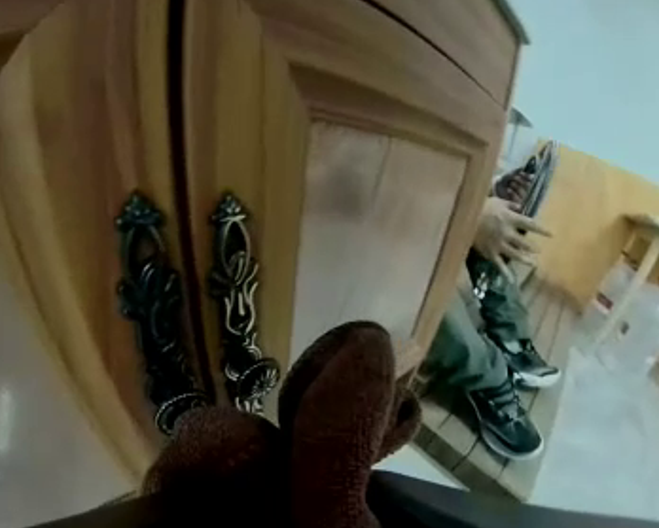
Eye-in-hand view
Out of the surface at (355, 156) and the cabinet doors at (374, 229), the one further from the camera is the cabinet doors at (374, 229).
